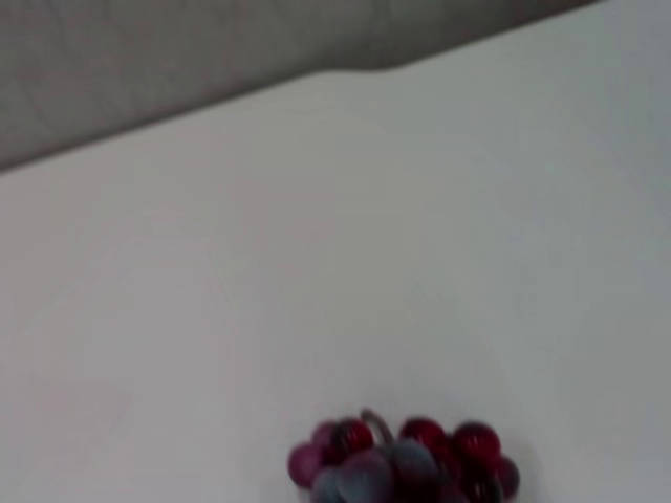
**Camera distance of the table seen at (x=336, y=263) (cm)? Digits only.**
33.5

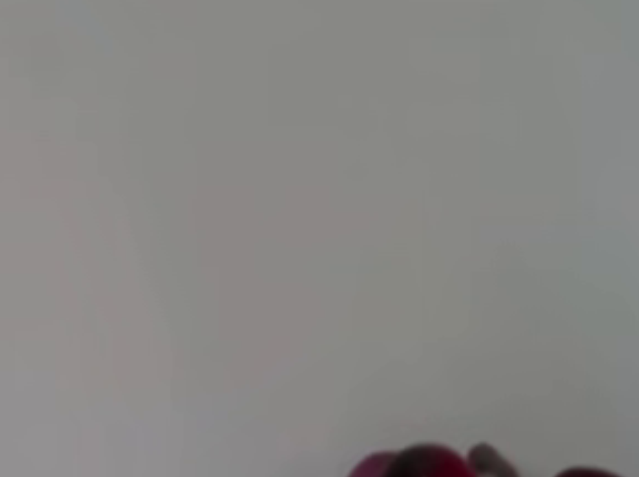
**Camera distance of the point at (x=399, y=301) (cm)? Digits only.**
27.8

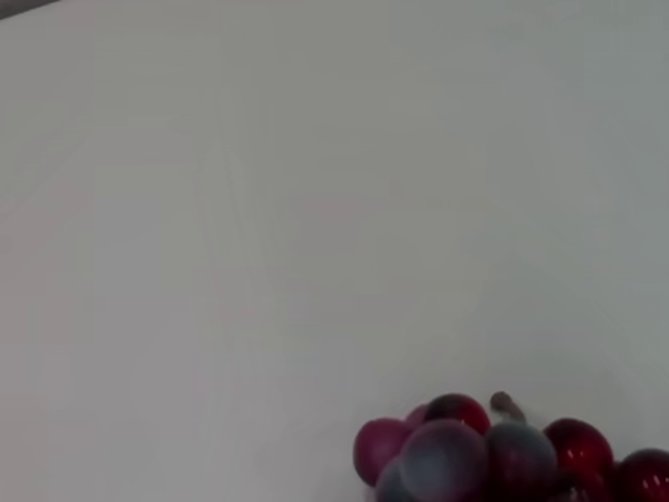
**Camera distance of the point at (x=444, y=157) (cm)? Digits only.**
31.3

